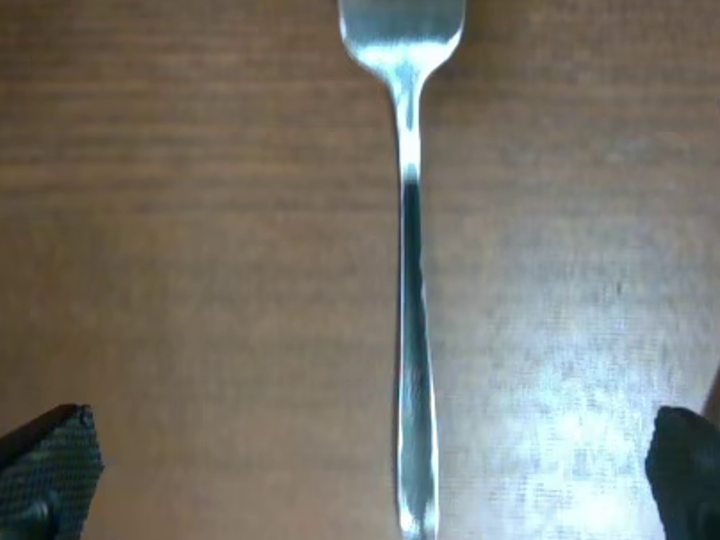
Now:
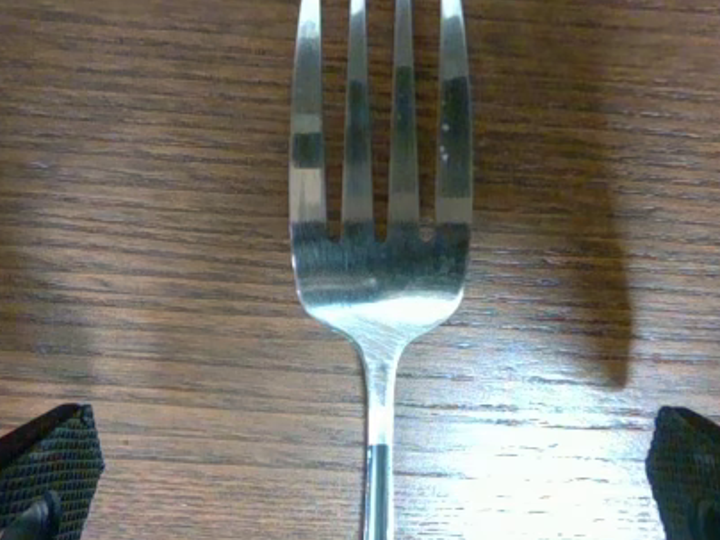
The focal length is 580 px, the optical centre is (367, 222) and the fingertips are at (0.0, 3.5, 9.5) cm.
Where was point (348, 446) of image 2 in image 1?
[386, 187]
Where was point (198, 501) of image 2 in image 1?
[273, 243]
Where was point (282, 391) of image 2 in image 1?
[333, 142]
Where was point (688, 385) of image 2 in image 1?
[654, 120]
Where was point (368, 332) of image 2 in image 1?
[395, 71]
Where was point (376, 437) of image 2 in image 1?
[407, 177]
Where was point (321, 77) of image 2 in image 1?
out of view
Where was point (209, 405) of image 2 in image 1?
[278, 159]
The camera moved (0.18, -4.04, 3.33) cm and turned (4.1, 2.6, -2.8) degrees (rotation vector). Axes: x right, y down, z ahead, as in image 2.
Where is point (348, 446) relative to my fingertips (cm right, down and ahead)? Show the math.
In image 1: (386, 187)
Lens distortion: small
Corrected for the turn = (386, 187) rotated by (-4.1, -2.6, 2.8) degrees = (360, 229)
Parallax in y = 229 - 446 = -217 px
Pixels from centre = 229 - 222 = 7 px
Depth = (focal length × move down - pixels from centre × move ahead) / parallax = (580 × (-4.04) - 7 × 3.33) / (-217) = (-2343.2 - 23.31) / (-217) = -2366.51 / (-217) = 10.9 cm
Right of the camera = (x - centre x) × depth / focal length = (348 - 367) × 10.9 / 580 = -0.4 cm
Down from the camera = (y - centre y) × depth / focal length = (446 - 222) × 10.9 / 580 = 4.2 cm
Offset = (right, down, depth) - fingertips = (-0.4, 4.2, 10.9) - (0.0, 3.5, 9.5) = (-0.4, 0.7, 1.4) cm
Is that point where the fingertips would close? maybe
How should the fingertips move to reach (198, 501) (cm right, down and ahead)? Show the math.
In image 1: (273, 243)
Lens distortion: small
Corrected for the turn = (273, 243) rotated by (-4.1, -2.6, 2.8) degrees = (243, 280)
Parallax in y = 280 - 501 = -221 px
Pixels from centre = 280 - 222 = 58 px
Depth = (focal length × move down - pixels from centre × move ahead) / parallax = (580 × (-4.04) - 58 × 3.33) / (-221) = (-2343.2 - 193.14) / (-221) = -2536.34 / (-221) = 11.5 cm
Right of the camera = (x - centre x) × depth / focal length = (198 - 367) × 11.5 / 580 = -3.4 cm
Down from the camera = (y - centre y) × depth / focal length = (501 - 222) × 11.5 / 580 = 5.5 cm
Offset = (right, down, depth) - fingertips = (-3.4, 5.5, 11.5) - (0.0, 3.5, 9.5) = (-3.4, 2.0, 2.0) cm
Is that point where the fingertips would close? no
